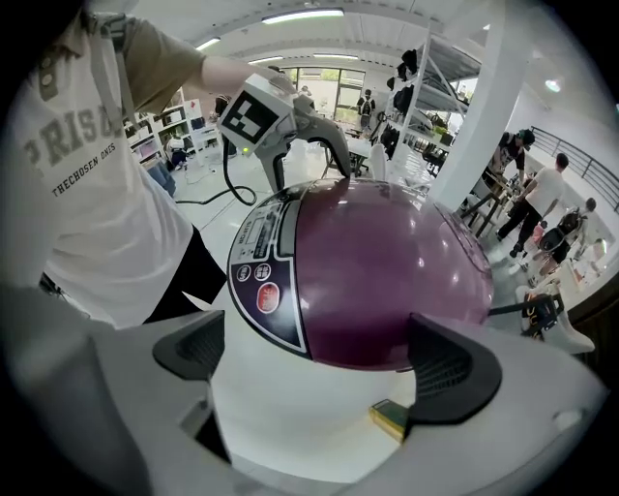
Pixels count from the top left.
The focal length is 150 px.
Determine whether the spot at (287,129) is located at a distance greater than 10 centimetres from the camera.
yes
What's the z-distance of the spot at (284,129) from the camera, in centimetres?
approx. 14.9 centimetres
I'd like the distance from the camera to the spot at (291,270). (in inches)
approx. 4.6 inches
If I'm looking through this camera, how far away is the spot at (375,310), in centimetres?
approx. 8.9 centimetres
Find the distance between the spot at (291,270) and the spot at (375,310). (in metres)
approx. 0.070 metres
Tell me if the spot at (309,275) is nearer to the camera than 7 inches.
yes
